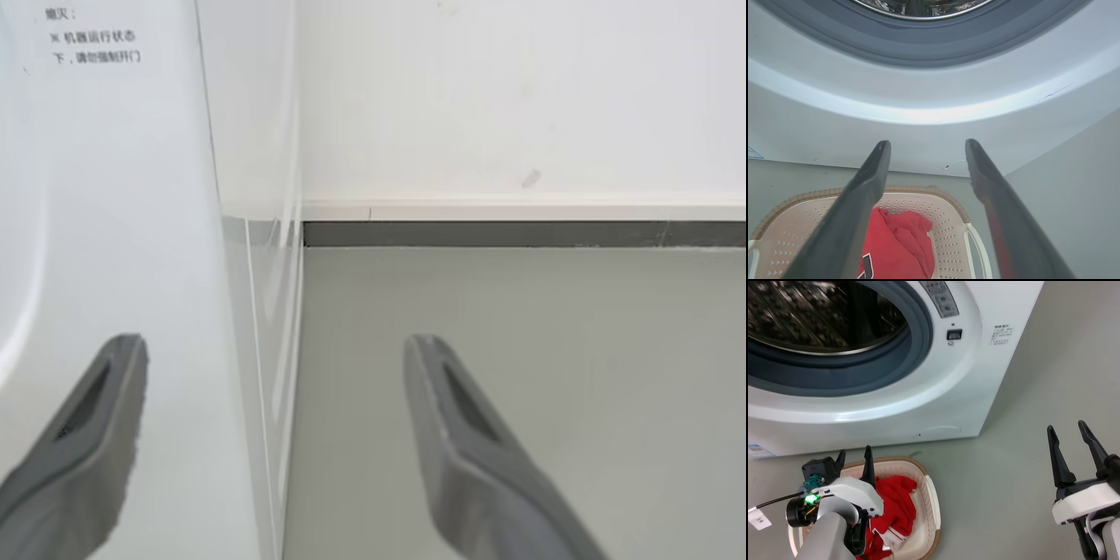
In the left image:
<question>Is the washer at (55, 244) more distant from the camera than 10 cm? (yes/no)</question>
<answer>yes</answer>
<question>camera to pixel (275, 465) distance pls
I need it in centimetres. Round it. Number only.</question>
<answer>48</answer>
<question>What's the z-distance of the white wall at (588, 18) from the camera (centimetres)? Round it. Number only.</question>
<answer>82</answer>
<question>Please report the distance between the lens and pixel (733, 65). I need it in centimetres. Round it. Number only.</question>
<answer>86</answer>
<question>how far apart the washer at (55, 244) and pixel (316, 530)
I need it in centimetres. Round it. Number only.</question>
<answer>44</answer>
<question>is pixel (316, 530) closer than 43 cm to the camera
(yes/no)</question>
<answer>no</answer>
